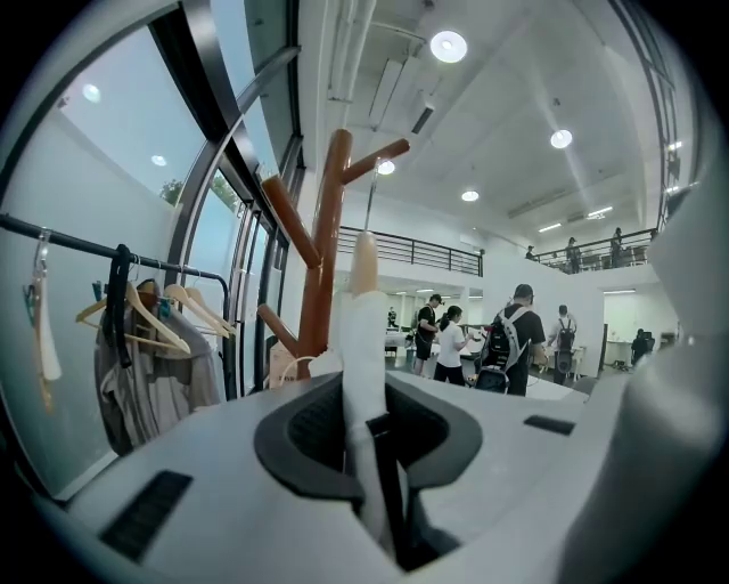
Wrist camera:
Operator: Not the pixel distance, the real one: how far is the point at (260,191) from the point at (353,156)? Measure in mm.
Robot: 3630 millimeters
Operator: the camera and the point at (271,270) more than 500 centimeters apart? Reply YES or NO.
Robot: NO
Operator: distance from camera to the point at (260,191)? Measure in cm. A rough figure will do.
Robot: 151 centimeters
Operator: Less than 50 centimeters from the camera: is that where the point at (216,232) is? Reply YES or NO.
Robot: NO
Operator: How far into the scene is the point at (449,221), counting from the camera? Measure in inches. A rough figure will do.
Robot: 218 inches
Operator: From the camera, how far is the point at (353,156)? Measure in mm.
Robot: 3974 millimeters
